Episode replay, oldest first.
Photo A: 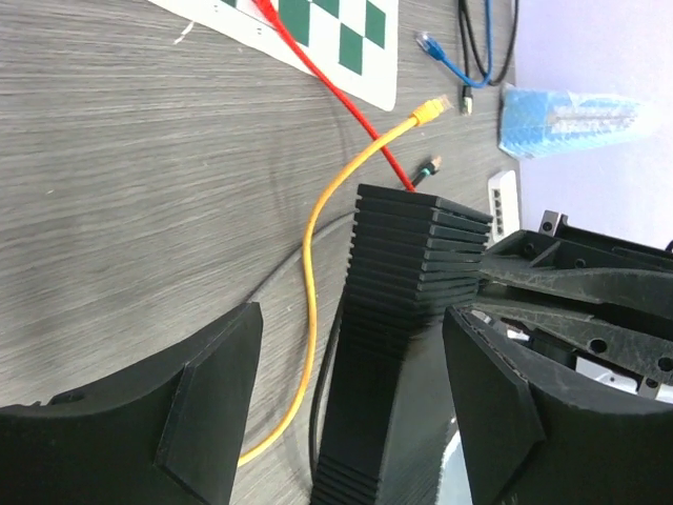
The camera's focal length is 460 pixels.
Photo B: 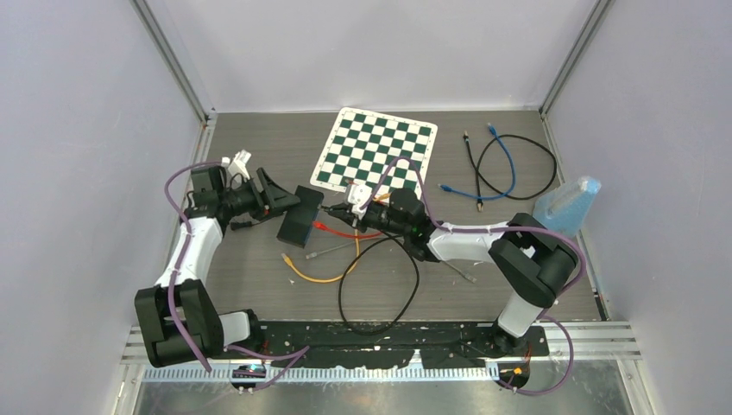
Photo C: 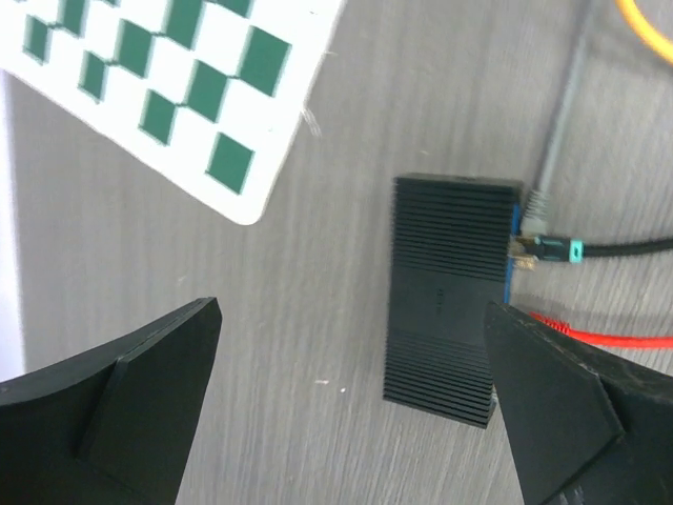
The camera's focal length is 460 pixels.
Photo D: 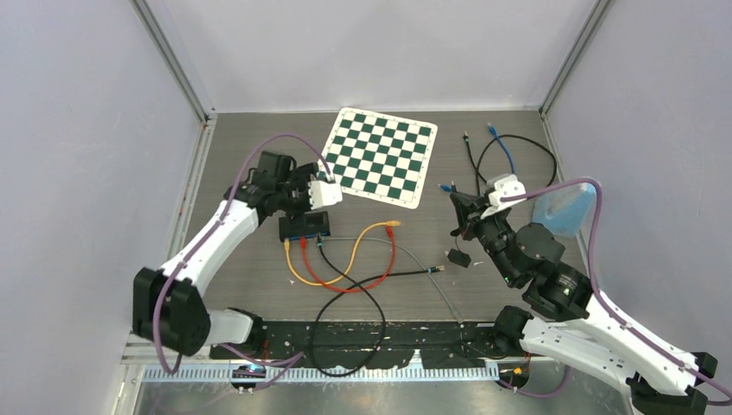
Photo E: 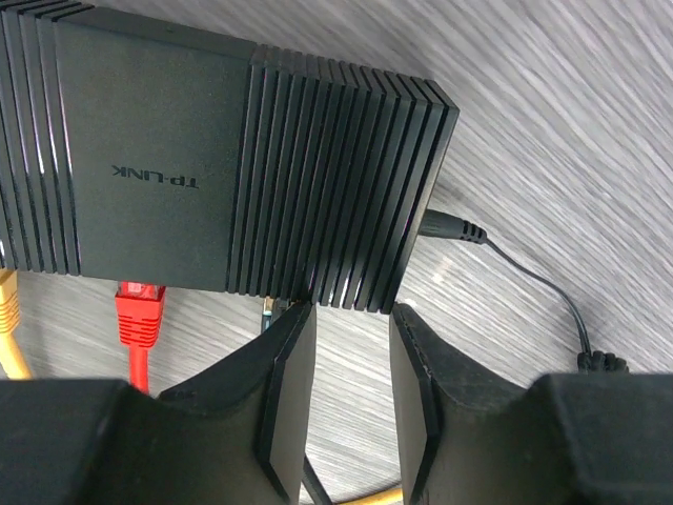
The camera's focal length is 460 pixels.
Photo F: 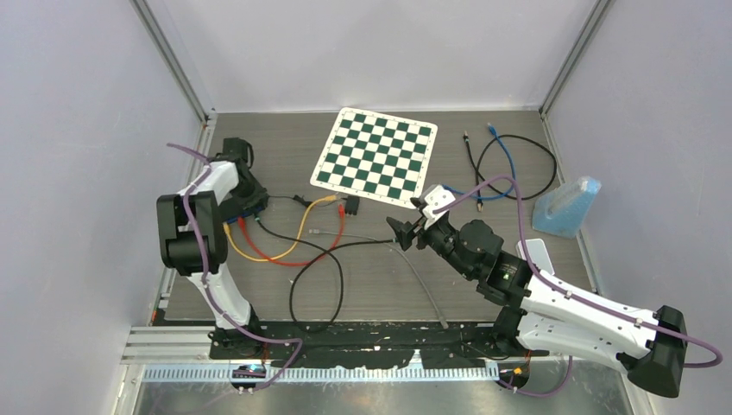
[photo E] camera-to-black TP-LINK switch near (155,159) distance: 112 mm
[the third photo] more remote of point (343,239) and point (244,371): point (244,371)
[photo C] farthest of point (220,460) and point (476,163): point (220,460)
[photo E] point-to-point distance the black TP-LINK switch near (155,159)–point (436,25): 82 mm
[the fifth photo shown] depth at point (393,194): 119 mm
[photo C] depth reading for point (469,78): 245 mm
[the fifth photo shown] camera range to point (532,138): 142 mm
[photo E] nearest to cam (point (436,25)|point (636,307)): point (436,25)
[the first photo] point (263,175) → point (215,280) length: 85 mm
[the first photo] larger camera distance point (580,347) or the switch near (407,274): point (580,347)
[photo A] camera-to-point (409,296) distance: 136 mm
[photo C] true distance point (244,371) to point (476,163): 243 mm
